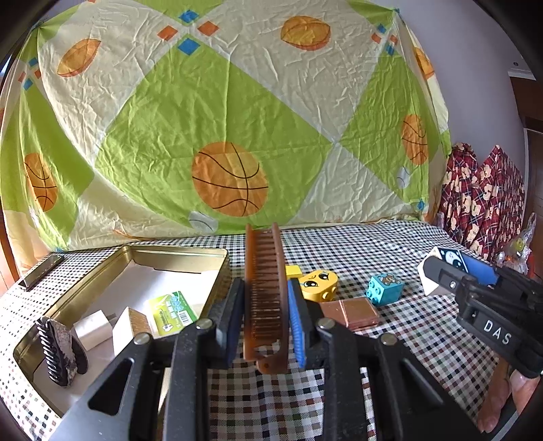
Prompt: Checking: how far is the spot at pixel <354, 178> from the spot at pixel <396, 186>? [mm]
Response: approximately 161 millimetres

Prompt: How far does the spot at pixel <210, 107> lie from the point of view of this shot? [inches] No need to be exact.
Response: approximately 13 inches

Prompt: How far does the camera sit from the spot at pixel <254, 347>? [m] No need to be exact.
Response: approximately 0.10 metres

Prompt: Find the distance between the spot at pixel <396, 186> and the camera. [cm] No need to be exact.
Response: approximately 49 centimetres

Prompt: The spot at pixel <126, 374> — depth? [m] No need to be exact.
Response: approximately 0.05 metres

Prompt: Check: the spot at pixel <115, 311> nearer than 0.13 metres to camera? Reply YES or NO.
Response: NO

